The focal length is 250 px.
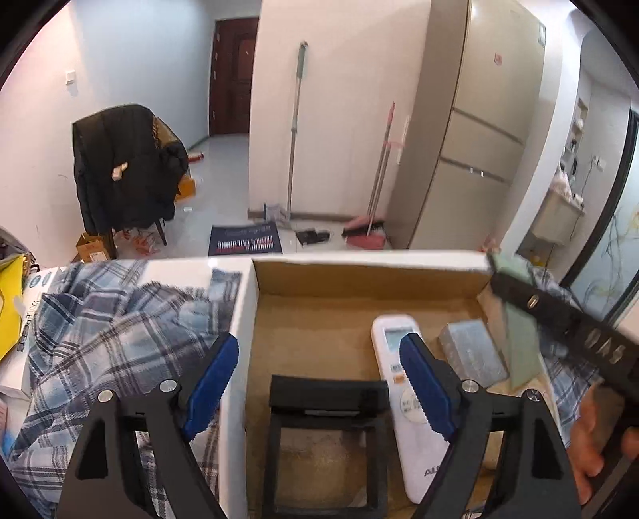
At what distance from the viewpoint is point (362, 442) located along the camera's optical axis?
121mm

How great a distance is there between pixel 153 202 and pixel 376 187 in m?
1.19

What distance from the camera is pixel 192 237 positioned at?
141.9 cm

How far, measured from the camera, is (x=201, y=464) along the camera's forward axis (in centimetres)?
10.2

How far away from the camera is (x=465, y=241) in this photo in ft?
4.17

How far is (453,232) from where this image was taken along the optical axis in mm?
1219

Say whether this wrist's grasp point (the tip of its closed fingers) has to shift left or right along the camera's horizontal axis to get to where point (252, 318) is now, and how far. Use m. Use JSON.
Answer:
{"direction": "left", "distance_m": 0.049}

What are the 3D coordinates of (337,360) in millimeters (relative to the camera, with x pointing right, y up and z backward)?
(13, -65, -168)

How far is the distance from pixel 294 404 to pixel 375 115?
59.03 inches

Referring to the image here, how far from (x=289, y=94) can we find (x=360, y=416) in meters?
1.46

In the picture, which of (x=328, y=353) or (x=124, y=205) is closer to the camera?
(x=328, y=353)

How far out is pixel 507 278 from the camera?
116mm

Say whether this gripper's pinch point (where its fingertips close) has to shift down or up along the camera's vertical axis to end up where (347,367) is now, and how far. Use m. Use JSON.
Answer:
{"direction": "down", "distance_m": 0.035}

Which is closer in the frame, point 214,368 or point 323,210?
point 214,368

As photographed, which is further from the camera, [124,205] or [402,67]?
[402,67]

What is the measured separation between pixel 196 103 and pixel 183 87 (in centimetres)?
50.3

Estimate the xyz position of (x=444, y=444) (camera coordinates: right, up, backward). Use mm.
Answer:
(82, -115, -115)

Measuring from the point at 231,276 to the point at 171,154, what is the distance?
1.09 meters

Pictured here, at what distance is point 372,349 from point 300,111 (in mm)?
1398

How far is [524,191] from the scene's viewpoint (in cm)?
109.9

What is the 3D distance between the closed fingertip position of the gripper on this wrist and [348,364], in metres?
0.05

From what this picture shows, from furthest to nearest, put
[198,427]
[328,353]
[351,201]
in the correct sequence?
[351,201] > [328,353] > [198,427]

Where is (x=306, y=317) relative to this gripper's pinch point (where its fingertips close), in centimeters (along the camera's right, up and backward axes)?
(-1.0, -0.3, -6.0)

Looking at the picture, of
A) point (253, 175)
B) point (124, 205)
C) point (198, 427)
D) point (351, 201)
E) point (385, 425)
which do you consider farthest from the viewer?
point (351, 201)

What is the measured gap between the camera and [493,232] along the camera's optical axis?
1.43 meters

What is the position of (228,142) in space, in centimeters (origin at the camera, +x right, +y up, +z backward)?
(-132.5, 184.5, -305.3)

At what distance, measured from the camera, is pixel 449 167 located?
96.6 cm
